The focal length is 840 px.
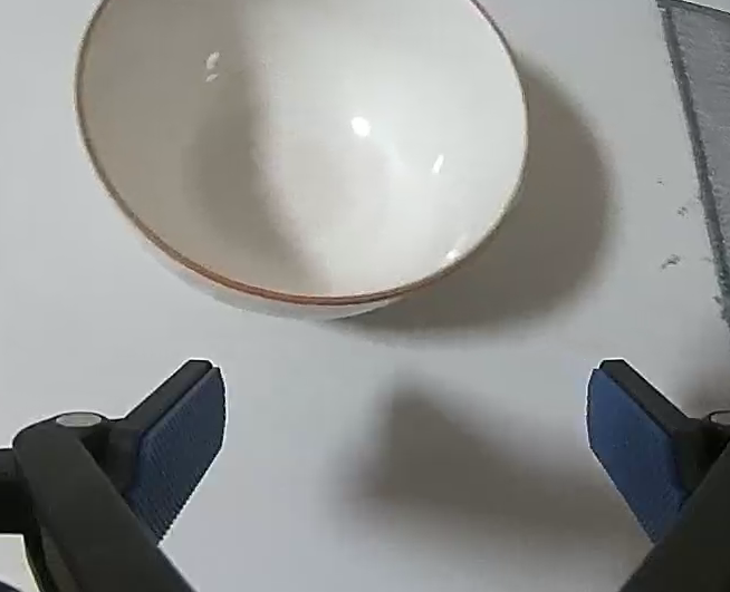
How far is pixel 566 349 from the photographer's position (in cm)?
25.4

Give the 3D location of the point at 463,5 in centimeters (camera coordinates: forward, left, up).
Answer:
(21.3, -2.6, 7.7)

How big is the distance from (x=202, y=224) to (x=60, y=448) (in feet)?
0.462

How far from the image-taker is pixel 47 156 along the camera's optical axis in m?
0.239

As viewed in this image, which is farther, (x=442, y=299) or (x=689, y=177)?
(x=689, y=177)

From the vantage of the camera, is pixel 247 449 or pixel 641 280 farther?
pixel 641 280

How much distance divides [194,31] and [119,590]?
18.2 cm

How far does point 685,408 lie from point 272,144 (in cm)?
15.5

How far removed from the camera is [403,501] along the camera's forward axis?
8.87 inches

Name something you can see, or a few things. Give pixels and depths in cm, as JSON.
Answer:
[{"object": "white bowl", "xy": [304, 125], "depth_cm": 24.7}]

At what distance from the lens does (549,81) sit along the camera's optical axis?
296 millimetres

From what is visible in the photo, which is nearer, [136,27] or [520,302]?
[136,27]

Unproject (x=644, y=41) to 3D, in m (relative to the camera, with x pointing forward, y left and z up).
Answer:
(0.318, -0.115, 0.102)

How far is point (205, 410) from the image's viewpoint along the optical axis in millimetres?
130

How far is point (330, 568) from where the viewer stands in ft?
0.703

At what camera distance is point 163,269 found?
234 millimetres

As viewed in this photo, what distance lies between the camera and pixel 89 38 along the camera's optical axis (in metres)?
0.184

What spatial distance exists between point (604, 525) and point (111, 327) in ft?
0.500
